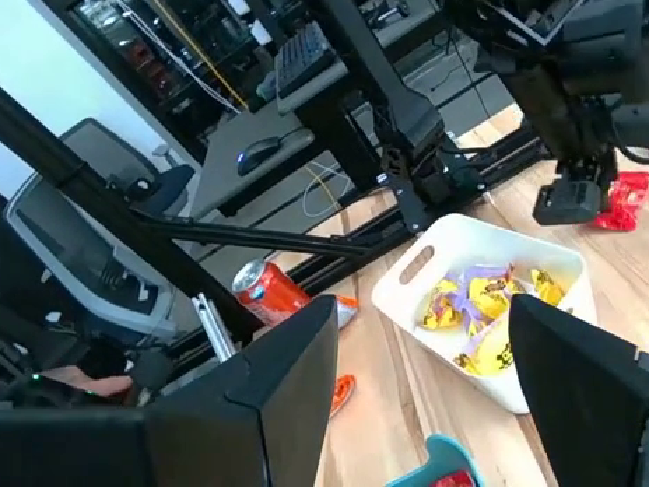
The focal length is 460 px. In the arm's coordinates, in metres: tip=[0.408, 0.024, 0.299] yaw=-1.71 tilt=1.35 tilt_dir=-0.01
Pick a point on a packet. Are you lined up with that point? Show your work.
Packet: at (624, 200)
Where the gripper would land if it went straight down: below the picture
Offset right in the picture ≈ 0.120 m
Offset up in the picture ≈ 0.338 m
Picture right, in the arm's axes = (cos(yaw), sin(yaw)) = (cos(-1.71), sin(-1.71)) = (-0.139, -0.990)
Picture up, in the arm's axes = (-sin(yaw), cos(yaw)) = (0.990, -0.139)
Move = offset right × picture right + offset up × picture up = 0.120 × (-0.139, -0.990) + 0.338 × (0.990, -0.139) = (0.318, -0.166) m
Target = tip + move = (0.408, 0.024) + (0.318, -0.166) = (0.726, -0.142) m
Distance to move = √(0.318² + (-0.166)²) = 0.359 m
Lined up (within 0.02 m)? 0.359 ≥ 0.02, so no
